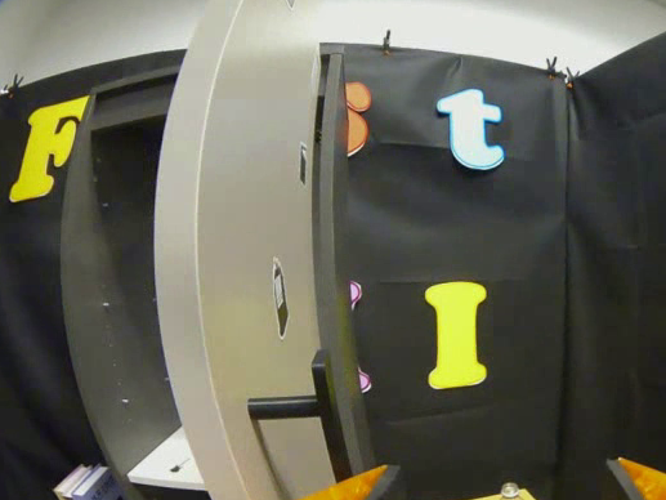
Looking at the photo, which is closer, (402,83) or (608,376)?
(608,376)

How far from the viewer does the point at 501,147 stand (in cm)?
103.1

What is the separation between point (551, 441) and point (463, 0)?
1.580 metres

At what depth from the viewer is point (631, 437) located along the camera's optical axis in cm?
72.4

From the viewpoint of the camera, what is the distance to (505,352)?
97.4 centimetres

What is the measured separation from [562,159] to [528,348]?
0.611 metres

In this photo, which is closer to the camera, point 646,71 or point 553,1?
point 646,71

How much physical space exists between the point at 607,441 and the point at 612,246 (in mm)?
597

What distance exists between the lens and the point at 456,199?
1.022 m

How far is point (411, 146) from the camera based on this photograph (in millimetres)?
1043

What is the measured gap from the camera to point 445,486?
0.940 m

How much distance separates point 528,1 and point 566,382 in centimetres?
142.2

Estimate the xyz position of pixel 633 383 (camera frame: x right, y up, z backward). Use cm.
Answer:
(67.4, -35.9, -74.7)

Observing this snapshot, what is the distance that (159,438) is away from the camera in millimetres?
613

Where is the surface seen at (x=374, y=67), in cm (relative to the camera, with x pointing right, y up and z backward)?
(6.7, 57.4, -107.7)

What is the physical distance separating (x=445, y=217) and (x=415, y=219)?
7.5 cm

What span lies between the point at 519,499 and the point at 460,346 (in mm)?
489

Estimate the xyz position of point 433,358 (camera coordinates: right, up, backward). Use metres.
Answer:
(0.237, -0.306, -0.983)

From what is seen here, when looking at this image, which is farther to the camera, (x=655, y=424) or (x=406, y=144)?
(x=406, y=144)

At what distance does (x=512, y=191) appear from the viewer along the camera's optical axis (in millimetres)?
1017

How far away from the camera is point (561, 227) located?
998 millimetres
